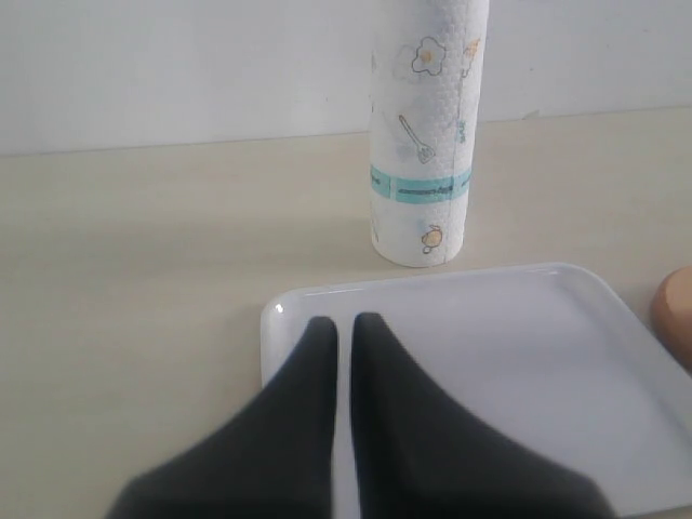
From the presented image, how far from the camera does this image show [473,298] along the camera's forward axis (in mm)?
406

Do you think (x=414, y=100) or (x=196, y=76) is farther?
(x=196, y=76)

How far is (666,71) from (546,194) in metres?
0.311

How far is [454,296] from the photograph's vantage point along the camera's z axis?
408 millimetres

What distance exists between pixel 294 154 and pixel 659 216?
38.4 centimetres

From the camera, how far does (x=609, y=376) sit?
34.2 cm

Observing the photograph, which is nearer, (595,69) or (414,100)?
(414,100)

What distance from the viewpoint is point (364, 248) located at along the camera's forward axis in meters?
0.467

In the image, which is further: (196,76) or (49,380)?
(196,76)

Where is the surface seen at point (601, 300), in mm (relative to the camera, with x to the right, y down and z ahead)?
(190, 48, 395)

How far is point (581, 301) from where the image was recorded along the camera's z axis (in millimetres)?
402

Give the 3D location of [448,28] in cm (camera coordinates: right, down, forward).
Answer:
(6.7, -13.2, 34.3)

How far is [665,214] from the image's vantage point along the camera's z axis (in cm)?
50.1

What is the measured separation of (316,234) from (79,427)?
0.798 ft

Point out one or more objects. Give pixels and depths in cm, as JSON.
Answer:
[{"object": "roll", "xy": [424, 130], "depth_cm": 37.9}, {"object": "tray", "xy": [519, 358], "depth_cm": 35.7}]

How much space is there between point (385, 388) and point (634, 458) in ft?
0.916

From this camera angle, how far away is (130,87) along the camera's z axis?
61.5cm

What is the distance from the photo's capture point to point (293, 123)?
66.5 centimetres
